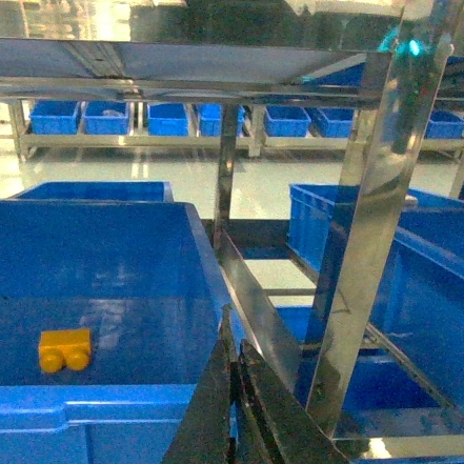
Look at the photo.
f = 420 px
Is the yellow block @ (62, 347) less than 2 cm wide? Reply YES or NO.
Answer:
NO
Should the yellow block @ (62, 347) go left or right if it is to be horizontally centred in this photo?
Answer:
right
